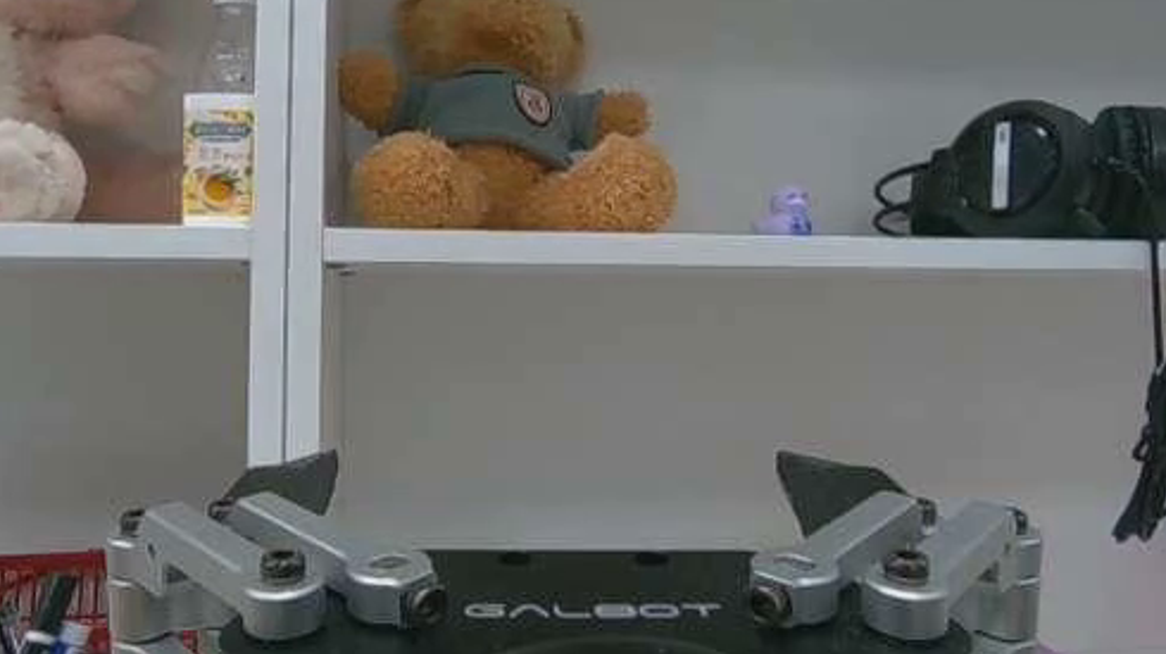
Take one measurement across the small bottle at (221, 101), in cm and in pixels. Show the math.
Real span ≈ 3.8 cm
Edge pixels: (186, 101), (253, 101)
Span in pixels = 253 − 186 = 67 px
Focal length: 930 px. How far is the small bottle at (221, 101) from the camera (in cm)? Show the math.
Distance = focal length × real span / span in pixels = 930 × 3.8 / 67 = 52.7 cm
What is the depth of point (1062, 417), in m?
0.82
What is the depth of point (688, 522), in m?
0.78
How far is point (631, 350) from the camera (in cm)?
77.4
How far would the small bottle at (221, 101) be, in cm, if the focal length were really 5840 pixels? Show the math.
Distance = focal length × real span / span in pixels = 5840 × 3.8 / 67 = 331.2 cm
